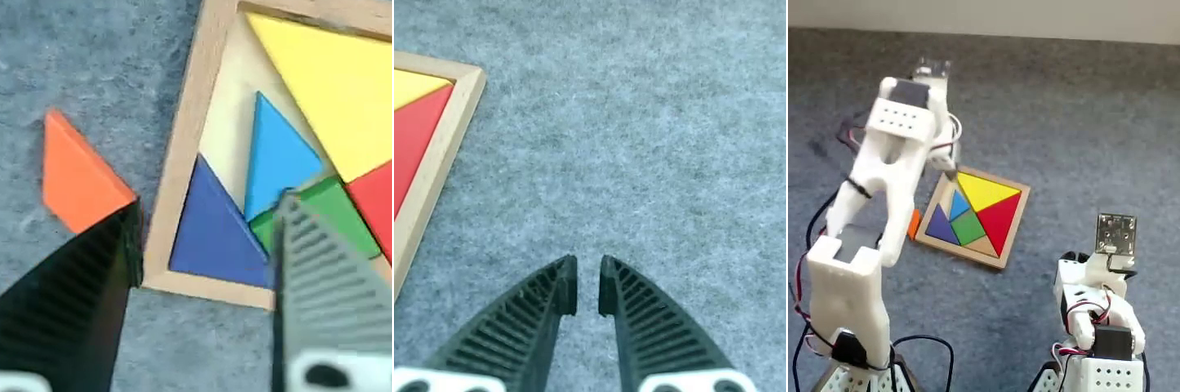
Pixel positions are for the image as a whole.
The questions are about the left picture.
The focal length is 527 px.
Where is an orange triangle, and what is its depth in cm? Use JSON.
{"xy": [77, 179], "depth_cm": 18.6}
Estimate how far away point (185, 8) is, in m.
0.17
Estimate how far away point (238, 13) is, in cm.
16.5
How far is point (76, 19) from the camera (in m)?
0.17
